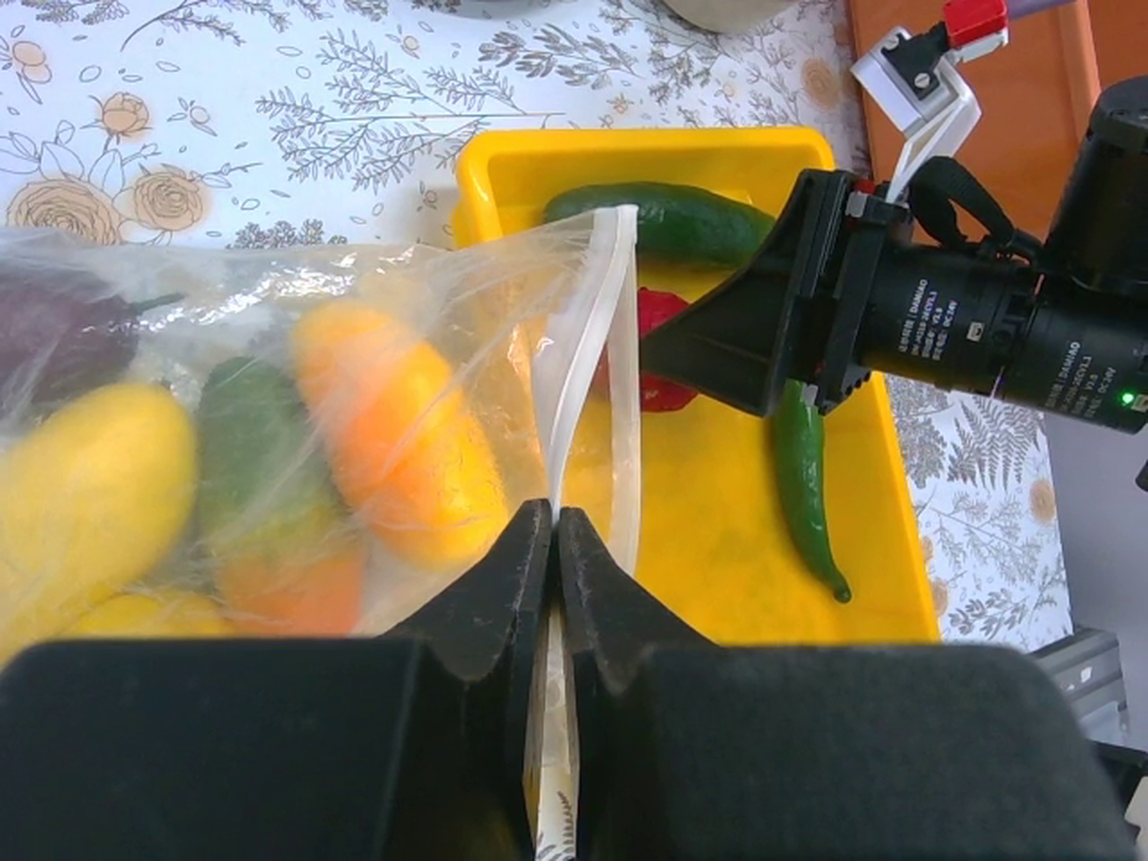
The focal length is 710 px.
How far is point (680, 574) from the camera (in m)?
0.420
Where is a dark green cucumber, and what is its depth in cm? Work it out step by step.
Position in the image: (687, 225)
Edges: (652, 259), (664, 183)
Size in the image = sqrt((664 - 652)**2 + (259 - 183)**2) = 77 px
Physical size ~ 4.2 cm
Depth = focal length * physical size / size in the image = 710 * 4.2 / 77 = 38.7 cm
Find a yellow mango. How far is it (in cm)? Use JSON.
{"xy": [97, 485], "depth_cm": 23.8}
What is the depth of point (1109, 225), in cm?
22.4
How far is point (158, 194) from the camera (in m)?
0.305
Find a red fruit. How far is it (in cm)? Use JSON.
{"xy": [659, 402], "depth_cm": 38.2}
